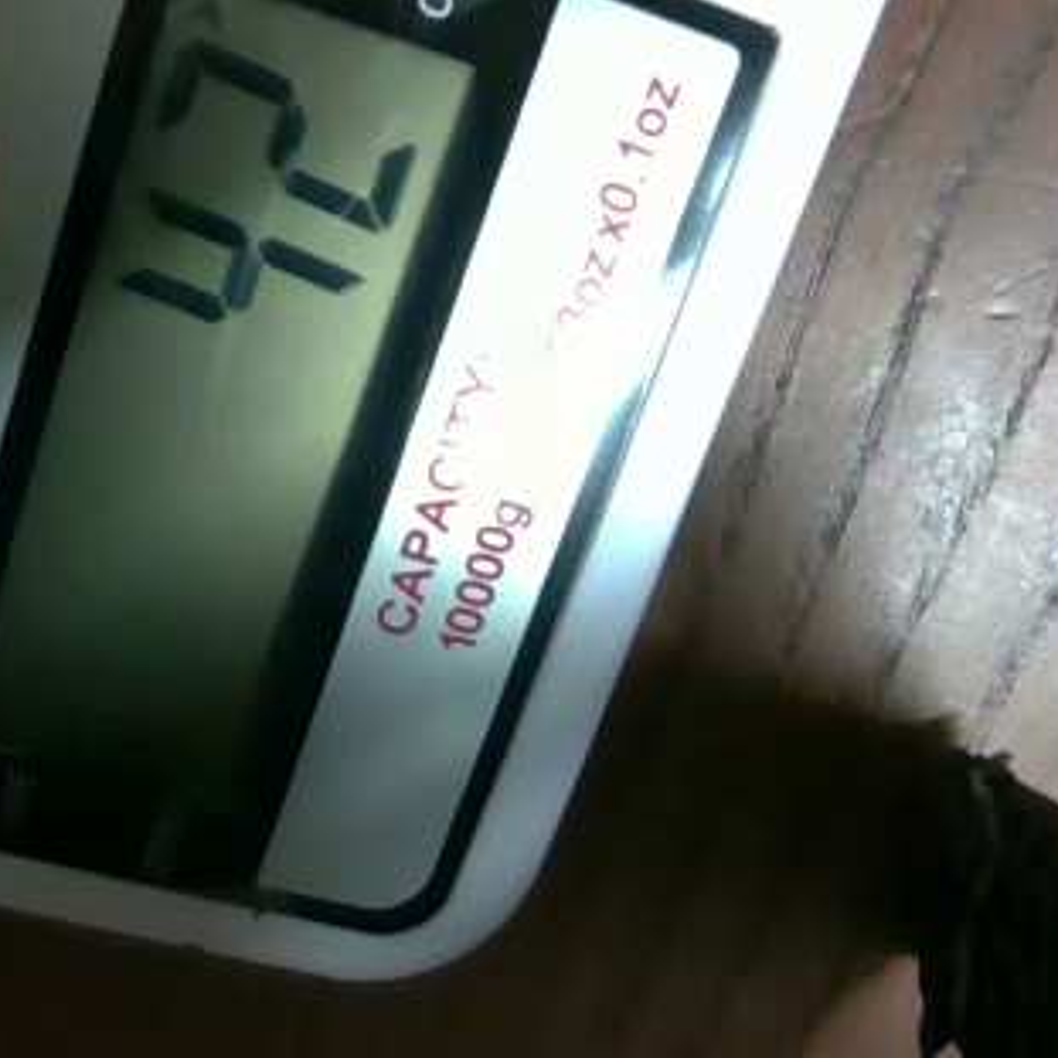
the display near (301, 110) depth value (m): 0.07
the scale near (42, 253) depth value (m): 0.07
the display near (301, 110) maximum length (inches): 2
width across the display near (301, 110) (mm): 19
